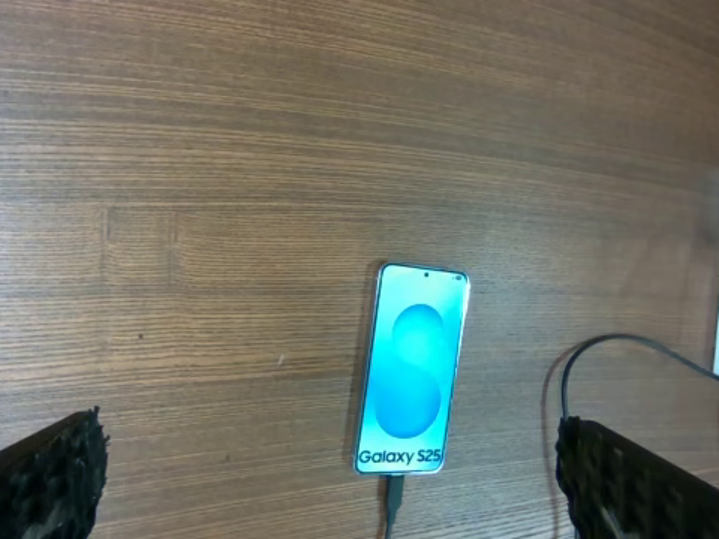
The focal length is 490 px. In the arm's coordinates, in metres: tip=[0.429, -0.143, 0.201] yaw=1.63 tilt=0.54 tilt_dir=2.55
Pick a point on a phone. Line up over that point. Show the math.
Phone: at (421, 292)
Going straight down, the gripper lands at: (219, 314)
Gap right in the picture ~ 0.135 m
Gap up in the picture ~ 0.011 m
Picture right, in the arm's axes = (cos(yaw), sin(yaw)) = (cos(1.63), sin(1.63)) = (-0.059, 0.998)
Picture up, in the arm's axes = (-sin(yaw), cos(yaw)) = (-0.998, -0.059)
Move = gap right * picture right + gap up * picture up = 0.135 * (-0.059, 0.998) + 0.011 * (-0.998, -0.059) = (-0.019, 0.134) m
New position = tip + move = (0.429, -0.143) + (-0.019, 0.134) = (0.410, -0.009) m
Distance to move = sqrt((-0.019)**2 + 0.134**2) = 0.135 m
Already lined up (within 0.02 m)? 0.135 >= 0.02, so no
